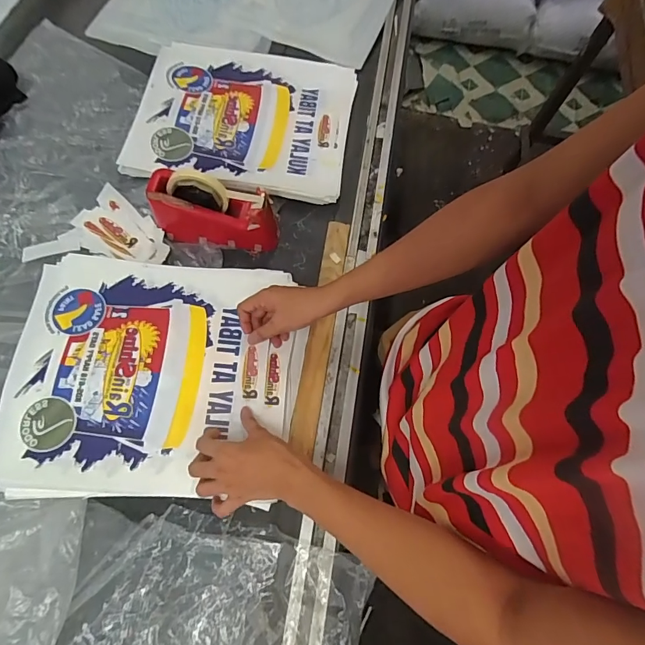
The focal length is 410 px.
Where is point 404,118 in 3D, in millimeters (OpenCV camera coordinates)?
(353, -875, 1749)

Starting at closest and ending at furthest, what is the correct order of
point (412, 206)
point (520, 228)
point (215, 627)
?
point (520, 228)
point (215, 627)
point (412, 206)

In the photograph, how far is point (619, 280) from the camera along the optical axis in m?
0.271

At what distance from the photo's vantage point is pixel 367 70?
0.840 meters

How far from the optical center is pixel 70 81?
0.826m

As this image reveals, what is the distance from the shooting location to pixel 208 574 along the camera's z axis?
53.7 cm

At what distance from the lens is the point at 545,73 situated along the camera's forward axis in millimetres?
1845

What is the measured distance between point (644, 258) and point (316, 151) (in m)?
0.619

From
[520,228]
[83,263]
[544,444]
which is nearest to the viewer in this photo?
[544,444]

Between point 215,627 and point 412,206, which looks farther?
point 412,206

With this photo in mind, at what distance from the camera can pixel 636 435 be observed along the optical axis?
0.228 meters

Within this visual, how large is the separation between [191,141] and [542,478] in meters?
0.766

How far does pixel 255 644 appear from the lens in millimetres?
517

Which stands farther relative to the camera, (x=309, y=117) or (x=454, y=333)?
(x=309, y=117)

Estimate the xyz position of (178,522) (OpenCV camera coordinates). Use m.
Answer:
(-0.195, 0.271, 0.553)

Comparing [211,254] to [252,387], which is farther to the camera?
[211,254]

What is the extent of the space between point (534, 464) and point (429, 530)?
0.152 m

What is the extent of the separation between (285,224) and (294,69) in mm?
354

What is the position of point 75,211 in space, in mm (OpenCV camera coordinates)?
(-437, -197, 722)

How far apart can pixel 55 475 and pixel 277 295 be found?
382mm

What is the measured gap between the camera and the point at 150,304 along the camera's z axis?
25.26 inches

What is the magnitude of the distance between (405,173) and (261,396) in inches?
54.81

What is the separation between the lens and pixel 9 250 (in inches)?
27.20
